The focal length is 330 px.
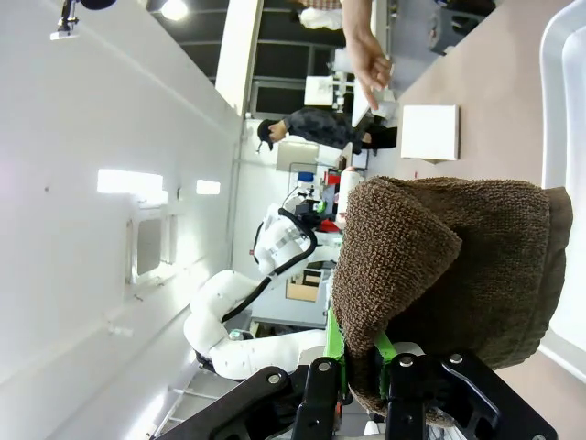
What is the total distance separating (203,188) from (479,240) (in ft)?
14.748

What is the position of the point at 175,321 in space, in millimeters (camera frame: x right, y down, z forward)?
(-1301, 1054, 3623)

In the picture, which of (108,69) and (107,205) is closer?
(108,69)

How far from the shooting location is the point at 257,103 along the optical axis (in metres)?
6.039

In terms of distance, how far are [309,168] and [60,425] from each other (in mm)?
5166

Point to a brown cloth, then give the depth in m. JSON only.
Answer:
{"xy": [439, 266], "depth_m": 0.102}

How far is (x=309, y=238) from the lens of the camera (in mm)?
1021

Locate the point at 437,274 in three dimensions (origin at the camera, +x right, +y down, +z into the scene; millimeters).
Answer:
(50, 15, 103)

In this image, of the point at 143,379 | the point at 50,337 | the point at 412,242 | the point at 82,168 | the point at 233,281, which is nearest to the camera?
the point at 412,242

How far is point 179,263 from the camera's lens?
3.752m

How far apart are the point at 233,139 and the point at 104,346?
430.3 cm

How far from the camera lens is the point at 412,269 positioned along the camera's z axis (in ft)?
0.333

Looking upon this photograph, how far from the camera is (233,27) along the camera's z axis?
5380 millimetres

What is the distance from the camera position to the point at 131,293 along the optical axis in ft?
8.708

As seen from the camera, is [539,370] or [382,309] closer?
[382,309]

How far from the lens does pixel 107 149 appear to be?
2.171 meters

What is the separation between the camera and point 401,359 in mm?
94

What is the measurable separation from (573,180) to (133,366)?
3.195 m
